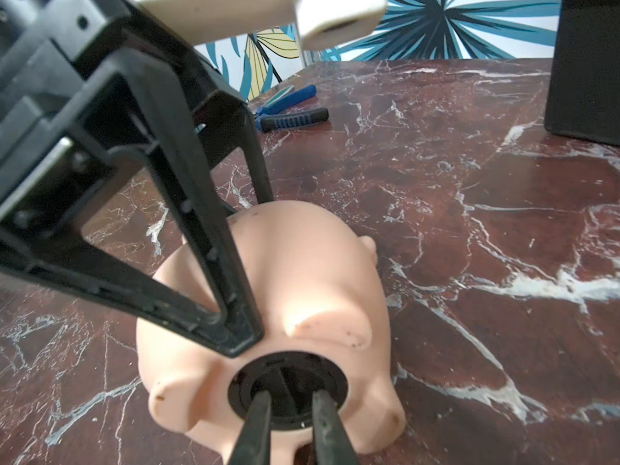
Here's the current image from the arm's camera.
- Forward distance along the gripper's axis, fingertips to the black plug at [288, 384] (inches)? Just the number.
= 0.6
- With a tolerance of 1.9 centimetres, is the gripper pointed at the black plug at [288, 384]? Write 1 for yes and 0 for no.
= 1
